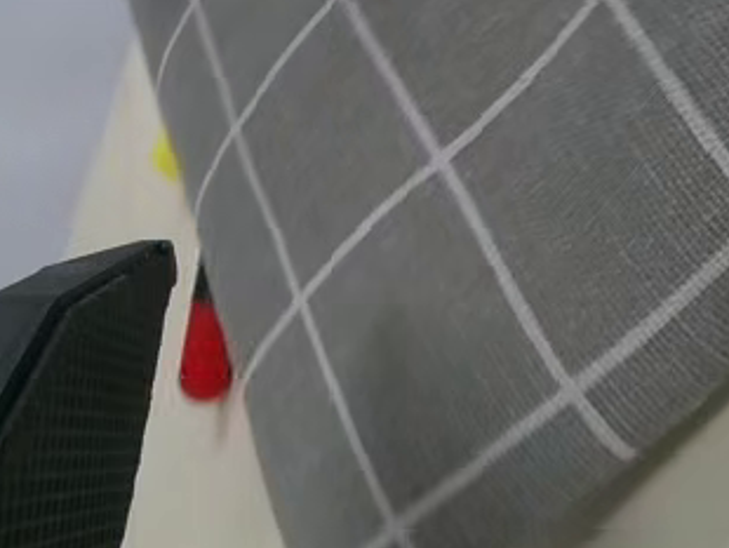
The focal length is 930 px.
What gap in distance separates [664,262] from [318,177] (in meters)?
0.07

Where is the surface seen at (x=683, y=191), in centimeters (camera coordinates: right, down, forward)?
(3.7, -1.0, 10.5)

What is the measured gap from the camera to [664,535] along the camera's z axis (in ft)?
0.37

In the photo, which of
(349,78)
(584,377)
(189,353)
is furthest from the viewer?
(189,353)

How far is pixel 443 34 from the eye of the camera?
0.454 ft

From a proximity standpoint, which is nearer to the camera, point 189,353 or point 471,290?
point 471,290

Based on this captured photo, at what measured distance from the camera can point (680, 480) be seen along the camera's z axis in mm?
113

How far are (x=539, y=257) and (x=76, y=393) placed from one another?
0.06 meters

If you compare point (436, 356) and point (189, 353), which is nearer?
point (436, 356)

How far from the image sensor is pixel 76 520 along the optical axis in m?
0.08

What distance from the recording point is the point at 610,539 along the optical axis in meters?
0.12

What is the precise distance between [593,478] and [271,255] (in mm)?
70

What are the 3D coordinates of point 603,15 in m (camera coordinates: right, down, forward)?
(0.031, -0.034, 0.117)

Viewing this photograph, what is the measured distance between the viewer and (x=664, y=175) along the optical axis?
0.351 feet

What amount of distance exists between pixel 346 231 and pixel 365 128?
17mm

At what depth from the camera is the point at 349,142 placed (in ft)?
0.49

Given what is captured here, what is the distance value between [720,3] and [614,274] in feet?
0.11

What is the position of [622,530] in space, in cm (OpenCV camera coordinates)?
(3.3, 3.2, 11.8)

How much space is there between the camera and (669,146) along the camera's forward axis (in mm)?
107

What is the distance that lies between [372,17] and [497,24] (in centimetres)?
2.8

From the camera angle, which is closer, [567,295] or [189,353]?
[567,295]

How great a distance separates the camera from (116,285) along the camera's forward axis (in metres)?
0.09

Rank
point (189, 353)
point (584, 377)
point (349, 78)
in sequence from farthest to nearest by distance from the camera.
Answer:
1. point (189, 353)
2. point (349, 78)
3. point (584, 377)
